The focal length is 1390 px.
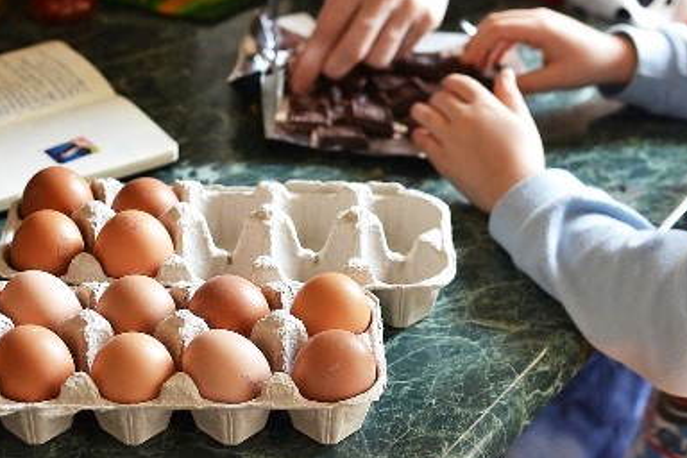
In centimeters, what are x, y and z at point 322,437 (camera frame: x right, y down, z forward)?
(-2, 15, 104)

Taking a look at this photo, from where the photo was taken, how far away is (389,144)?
4.68 feet

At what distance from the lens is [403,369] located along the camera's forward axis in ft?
3.74

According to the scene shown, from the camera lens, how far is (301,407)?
1.00 meters

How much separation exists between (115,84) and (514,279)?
56 centimetres

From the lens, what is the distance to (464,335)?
119cm

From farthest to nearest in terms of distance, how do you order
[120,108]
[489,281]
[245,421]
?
[120,108], [489,281], [245,421]

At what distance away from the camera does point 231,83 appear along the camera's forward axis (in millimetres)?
1533

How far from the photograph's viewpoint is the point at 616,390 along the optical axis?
4.93 feet

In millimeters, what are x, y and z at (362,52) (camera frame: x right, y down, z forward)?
(20, -188, 1477)

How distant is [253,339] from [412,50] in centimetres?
59

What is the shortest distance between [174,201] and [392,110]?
32 cm

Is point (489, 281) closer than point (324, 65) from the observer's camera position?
Yes

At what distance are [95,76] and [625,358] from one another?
698 mm

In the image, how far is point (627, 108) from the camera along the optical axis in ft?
5.10

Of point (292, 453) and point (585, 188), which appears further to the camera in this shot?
point (585, 188)

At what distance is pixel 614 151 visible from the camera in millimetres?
1480

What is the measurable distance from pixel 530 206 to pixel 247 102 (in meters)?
0.40

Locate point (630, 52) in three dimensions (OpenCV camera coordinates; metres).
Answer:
(0.31, -0.19, 1.51)

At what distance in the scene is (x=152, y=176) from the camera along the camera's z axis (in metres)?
1.41

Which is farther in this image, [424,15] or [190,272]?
[424,15]

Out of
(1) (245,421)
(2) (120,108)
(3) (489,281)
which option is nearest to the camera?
(1) (245,421)

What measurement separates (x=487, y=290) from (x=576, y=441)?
0.32 m
